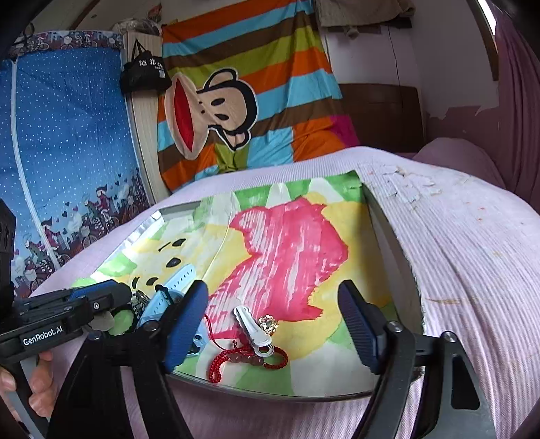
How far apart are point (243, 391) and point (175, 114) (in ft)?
5.140

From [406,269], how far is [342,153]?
0.368 meters

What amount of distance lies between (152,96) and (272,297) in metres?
1.615

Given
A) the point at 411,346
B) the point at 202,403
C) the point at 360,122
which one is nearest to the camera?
the point at 411,346

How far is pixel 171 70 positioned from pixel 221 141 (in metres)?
0.746

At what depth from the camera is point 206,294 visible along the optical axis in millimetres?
106

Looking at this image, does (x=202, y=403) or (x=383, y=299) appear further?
(x=383, y=299)

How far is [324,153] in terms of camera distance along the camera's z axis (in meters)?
1.081

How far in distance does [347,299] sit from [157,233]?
12.98 inches

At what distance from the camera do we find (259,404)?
9.4 centimetres

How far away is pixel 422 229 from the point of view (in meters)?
0.183

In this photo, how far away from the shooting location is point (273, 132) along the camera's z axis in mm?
1233

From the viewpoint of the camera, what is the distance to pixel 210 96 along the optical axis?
4.240ft

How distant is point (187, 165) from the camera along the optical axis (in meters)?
1.278

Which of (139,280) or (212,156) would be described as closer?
(139,280)

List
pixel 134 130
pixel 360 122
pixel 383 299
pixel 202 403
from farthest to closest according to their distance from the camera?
pixel 360 122 > pixel 134 130 > pixel 383 299 > pixel 202 403

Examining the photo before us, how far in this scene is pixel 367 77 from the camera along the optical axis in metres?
1.169

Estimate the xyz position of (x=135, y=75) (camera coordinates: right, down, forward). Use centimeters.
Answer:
(-78.7, -86.1, 84.2)

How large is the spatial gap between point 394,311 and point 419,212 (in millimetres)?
144

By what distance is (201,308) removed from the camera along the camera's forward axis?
0.098 metres

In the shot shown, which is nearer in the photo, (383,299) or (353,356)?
(353,356)

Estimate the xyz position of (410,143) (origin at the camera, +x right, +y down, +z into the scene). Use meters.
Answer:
(1.023, -0.565, 1.231)

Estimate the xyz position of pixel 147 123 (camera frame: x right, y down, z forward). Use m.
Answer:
(-0.835, -0.666, 1.173)
